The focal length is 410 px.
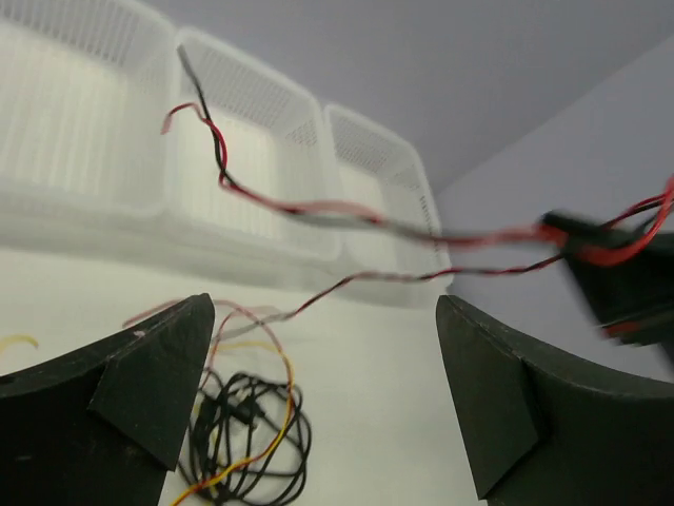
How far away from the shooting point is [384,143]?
2.871ft

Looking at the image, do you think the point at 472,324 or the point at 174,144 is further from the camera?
the point at 174,144

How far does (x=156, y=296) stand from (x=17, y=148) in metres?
0.234

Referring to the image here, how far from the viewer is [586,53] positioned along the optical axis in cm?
73.8

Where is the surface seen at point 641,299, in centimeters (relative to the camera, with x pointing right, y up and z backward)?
(19.8, -2.7, -26.7)

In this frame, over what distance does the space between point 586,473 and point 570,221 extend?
257 millimetres

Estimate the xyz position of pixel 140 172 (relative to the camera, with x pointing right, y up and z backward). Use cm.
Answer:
(-25.4, 11.0, -52.2)

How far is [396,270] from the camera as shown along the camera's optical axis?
2.549ft

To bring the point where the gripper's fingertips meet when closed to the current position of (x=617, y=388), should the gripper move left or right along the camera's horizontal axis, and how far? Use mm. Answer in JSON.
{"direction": "right", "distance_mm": 51}

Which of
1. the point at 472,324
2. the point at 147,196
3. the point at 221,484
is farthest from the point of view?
the point at 147,196

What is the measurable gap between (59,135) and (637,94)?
946mm

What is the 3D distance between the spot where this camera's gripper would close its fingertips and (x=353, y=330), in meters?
0.553

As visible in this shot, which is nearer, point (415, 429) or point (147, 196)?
point (147, 196)

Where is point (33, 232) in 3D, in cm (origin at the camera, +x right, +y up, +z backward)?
(-34.2, 3.0, -45.4)

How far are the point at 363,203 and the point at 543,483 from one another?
0.800 m

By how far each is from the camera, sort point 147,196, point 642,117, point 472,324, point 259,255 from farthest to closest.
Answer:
point 642,117 → point 259,255 → point 147,196 → point 472,324

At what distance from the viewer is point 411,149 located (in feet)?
2.954

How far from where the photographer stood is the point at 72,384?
0.243 feet

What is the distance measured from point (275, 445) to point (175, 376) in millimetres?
441

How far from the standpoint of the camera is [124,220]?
431 millimetres

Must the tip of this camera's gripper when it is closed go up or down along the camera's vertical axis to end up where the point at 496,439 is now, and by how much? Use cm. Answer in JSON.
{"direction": "down", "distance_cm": 2.7}

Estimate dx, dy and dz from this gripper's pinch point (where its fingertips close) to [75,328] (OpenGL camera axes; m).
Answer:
(-0.279, -0.058, -0.290)

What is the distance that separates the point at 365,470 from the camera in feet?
1.934

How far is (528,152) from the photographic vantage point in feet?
2.974

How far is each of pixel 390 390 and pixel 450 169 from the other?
1.880ft

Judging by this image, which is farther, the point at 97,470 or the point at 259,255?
the point at 259,255

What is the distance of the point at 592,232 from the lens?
27.7 cm
